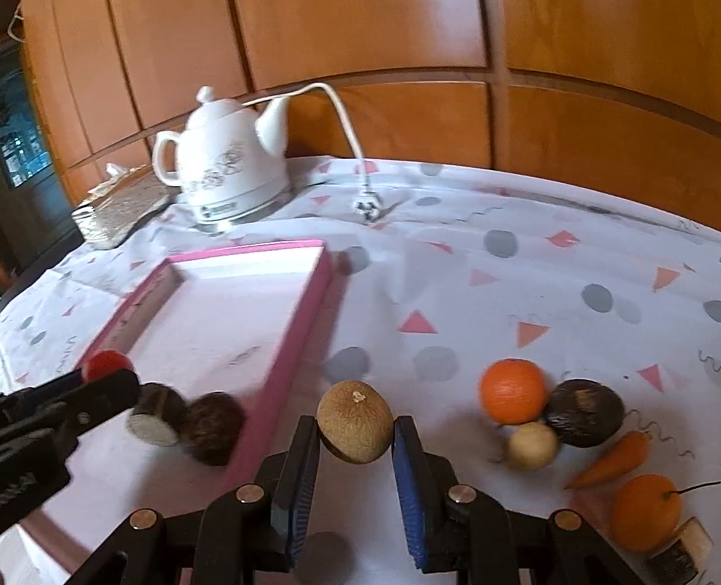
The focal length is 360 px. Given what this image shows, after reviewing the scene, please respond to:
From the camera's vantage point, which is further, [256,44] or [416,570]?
[256,44]

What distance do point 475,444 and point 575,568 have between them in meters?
0.129

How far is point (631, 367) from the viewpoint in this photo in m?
0.191

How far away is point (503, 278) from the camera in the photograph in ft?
0.916

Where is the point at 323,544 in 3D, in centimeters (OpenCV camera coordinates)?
(-1.7, 11.5, 13.3)

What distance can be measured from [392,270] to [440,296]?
4.7cm

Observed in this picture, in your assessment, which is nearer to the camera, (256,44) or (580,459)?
(580,459)

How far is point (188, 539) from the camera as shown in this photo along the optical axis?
0.191 feet

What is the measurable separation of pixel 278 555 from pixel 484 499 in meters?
0.049

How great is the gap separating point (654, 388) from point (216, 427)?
27.6 centimetres

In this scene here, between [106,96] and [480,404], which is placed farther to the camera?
[106,96]

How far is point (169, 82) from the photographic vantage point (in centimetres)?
55.1

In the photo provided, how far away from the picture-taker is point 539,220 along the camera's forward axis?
0.340m

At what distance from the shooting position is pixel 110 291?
0.375 meters

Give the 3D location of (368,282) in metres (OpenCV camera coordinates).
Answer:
(0.006, -0.008, 0.286)

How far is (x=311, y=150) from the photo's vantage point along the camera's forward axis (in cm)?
52.6

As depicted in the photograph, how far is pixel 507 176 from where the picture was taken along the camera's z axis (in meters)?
0.389

